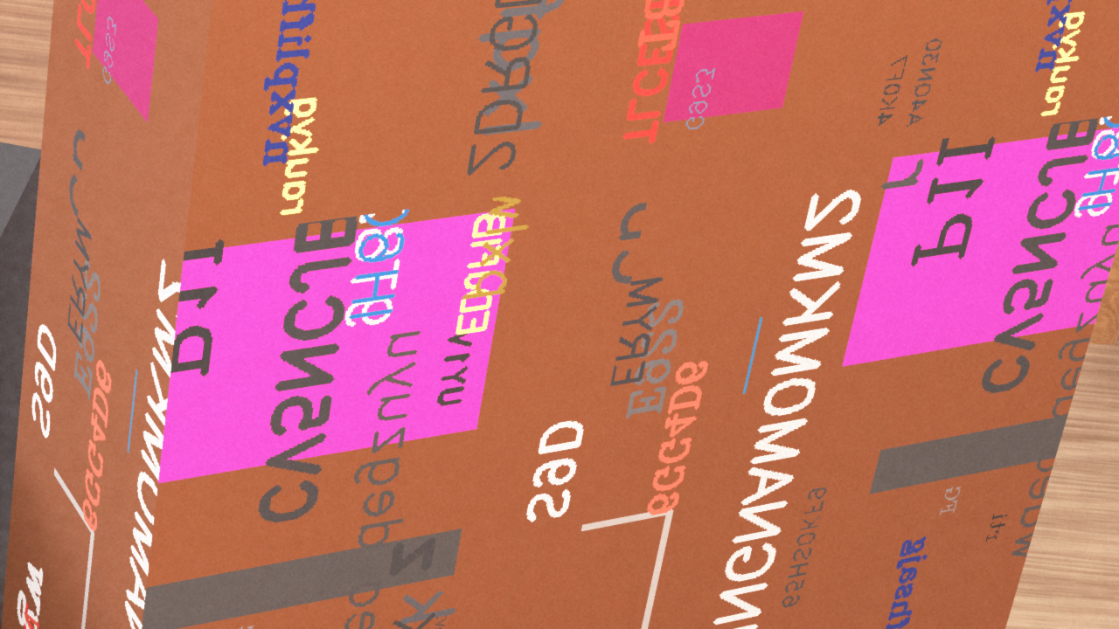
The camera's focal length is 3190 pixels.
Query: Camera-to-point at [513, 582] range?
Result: ~538 mm.
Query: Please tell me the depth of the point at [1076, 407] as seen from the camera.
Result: ~2013 mm.
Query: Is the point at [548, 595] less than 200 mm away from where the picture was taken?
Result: No.
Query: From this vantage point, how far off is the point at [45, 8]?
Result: ~930 mm.
